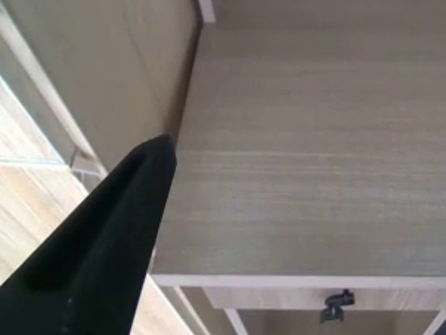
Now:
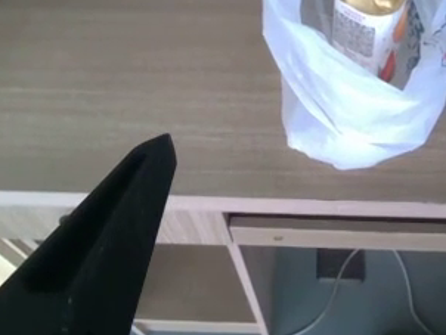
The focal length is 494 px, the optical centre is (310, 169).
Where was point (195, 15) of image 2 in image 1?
[416, 64]
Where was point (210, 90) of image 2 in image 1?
out of view
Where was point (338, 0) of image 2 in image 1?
out of view
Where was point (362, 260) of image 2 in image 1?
out of view
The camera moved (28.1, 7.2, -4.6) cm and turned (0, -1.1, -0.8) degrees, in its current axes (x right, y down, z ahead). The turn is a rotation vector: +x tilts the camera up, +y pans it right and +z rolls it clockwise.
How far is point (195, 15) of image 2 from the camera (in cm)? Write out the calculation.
Same point in image 1: (416, 64)
Lens distortion: small
With the camera's turn undone = (416, 64) rotated by (0, 1.1, 0.8) degrees = (427, 65)
Parallax in x = 427 - 195 = 232 px
Pixels from centre = 427 - 310 = 117 px
Depth = (focal length * move right - pixels from centre * move ahead) / parallax = (494 * 28.1 - 117 * (-4.6)) / 232 = (13881.4 - (-538.2)) / 232 = 14419.6 / 232 = 62.2 cm
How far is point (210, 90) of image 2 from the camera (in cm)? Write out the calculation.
Same point in image 1: out of view, so can't triangulate
Estimated depth ~ 54.8 cm
